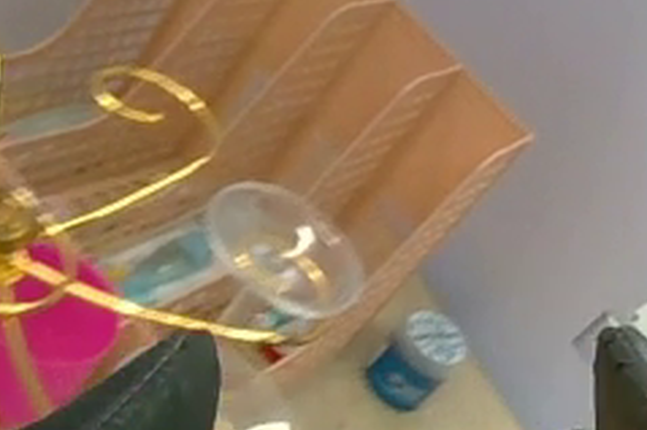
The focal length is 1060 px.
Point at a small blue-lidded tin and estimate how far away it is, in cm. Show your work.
Position in the image: (429, 344)
Edges: (378, 396), (452, 322)
Size in the image = sqrt((452 - 378)^2 + (396 - 322)^2) = 105 px
Actual size: about 9.3 cm
Depth = focal length * actual size / size in the image = 1060 * 9.3 / 105 = 93.9 cm
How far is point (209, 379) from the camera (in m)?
0.144
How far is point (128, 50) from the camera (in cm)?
90.4
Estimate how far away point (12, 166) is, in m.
0.770
